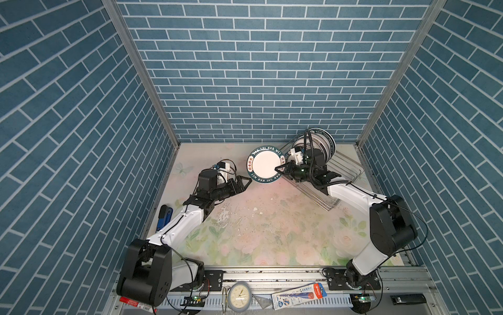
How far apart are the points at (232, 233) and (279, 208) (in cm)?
25.3
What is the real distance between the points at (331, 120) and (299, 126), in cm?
18.3
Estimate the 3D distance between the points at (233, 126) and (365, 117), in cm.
77.9
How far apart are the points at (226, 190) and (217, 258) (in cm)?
30.7
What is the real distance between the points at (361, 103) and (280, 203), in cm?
70.3
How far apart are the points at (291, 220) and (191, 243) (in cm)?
45.9
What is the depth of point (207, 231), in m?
0.880
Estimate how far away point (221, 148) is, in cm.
122.3
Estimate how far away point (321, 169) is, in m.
0.701
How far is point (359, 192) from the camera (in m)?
0.556
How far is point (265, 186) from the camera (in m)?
1.020
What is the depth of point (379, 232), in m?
0.479
